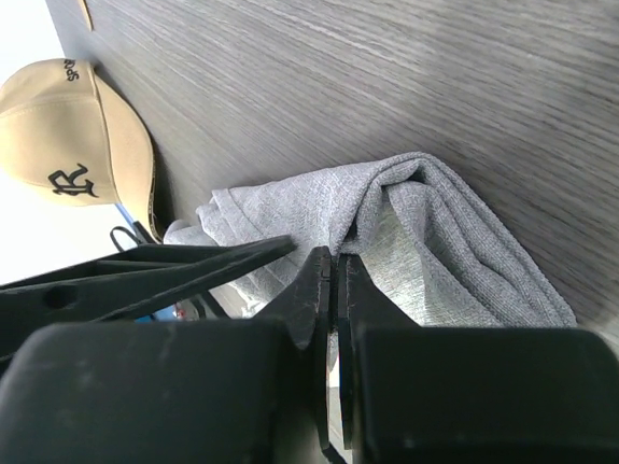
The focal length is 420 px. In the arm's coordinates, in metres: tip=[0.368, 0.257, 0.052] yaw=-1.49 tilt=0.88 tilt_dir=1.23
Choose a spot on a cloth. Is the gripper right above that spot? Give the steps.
Cloth: at (432, 243)
Spot straight below the gripper: (407, 218)
Offset right in the image ≈ 0.026 m
Offset up in the image ≈ 0.009 m (measured parallel to the ground, though from here the point appears below the landing spot)
Image right, in the arm's axes = (cos(yaw), sin(yaw)) = (cos(-1.49), sin(-1.49)) = (0.081, -0.997)
Image up, in the arm's axes = (-sin(yaw), cos(yaw)) = (0.997, 0.081)
Move = offset right * image right + offset up * image up = 0.026 * (0.081, -0.997) + 0.009 * (0.997, 0.081) = (0.011, -0.025) m
New position = tip + move = (0.368, 0.257) + (0.011, -0.025) = (0.379, 0.232) m
Length of the move = sqrt(0.011^2 + (-0.025)^2) = 0.027 m
Lined up (within 0.02 m)? 0.027 >= 0.02, so no
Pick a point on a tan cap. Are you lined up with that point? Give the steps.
Tan cap: at (75, 143)
Spot straight below the gripper: (407, 218)
Offset right in the image ≈ -0.384 m
Offset up in the image ≈ -0.078 m (measured parallel to the ground, though from here the point appears above the landing spot)
Image right, in the arm's axes = (cos(yaw), sin(yaw)) = (cos(-1.49), sin(-1.49)) = (0.081, -0.997)
Image up, in the arm's axes = (-sin(yaw), cos(yaw)) = (0.997, 0.081)
Move = offset right * image right + offset up * image up = -0.384 * (0.081, -0.997) + (-0.078) * (0.997, 0.081) = (-0.109, 0.377) m
New position = tip + move = (0.368, 0.257) + (-0.109, 0.377) = (0.259, 0.634) m
Length of the move = sqrt((-0.109)^2 + 0.377^2) = 0.392 m
Lined up (within 0.02 m)? 0.392 >= 0.02, so no
